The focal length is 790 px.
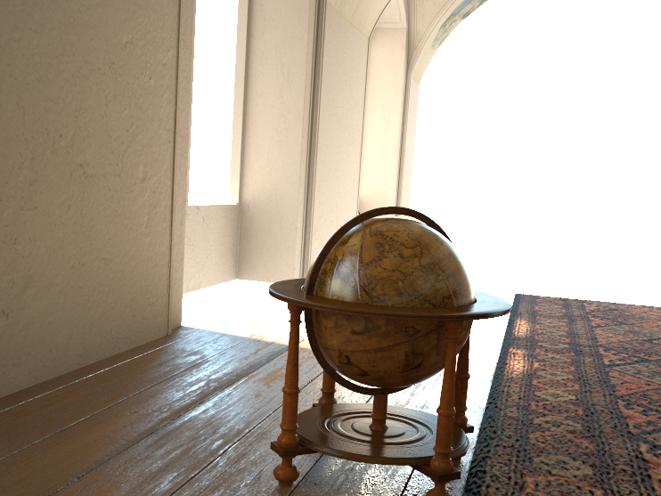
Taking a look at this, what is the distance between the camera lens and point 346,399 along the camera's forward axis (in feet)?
18.7

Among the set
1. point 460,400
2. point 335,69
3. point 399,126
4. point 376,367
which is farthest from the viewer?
point 399,126

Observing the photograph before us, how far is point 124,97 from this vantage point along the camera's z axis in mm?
6417

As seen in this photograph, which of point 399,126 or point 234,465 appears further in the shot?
point 399,126

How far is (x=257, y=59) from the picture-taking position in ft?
38.2

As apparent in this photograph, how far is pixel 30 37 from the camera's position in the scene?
521cm

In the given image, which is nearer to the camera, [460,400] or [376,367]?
[376,367]

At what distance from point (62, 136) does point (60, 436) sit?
2240mm

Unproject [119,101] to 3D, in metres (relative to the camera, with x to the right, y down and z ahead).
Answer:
(-1.69, -1.17, 6.36)

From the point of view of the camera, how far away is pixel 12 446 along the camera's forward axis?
426cm

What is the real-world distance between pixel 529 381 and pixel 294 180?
5946 mm

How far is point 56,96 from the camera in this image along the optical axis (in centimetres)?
552

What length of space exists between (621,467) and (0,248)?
403cm

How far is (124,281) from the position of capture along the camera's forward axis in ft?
21.7

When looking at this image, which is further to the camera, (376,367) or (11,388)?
(11,388)

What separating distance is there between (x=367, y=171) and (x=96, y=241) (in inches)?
534

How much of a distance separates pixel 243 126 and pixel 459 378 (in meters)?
7.93

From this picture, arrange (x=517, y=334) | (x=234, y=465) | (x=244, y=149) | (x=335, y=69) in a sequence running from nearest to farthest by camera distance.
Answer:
(x=234, y=465)
(x=517, y=334)
(x=244, y=149)
(x=335, y=69)

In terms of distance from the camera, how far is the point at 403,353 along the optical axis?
3.82m

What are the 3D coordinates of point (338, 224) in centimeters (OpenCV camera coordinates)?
(14, -40, 1373)

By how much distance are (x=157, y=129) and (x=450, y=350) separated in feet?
13.7

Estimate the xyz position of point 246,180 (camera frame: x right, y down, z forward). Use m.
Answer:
(-1.26, -1.01, 11.80)

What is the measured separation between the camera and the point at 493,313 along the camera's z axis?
3.79m
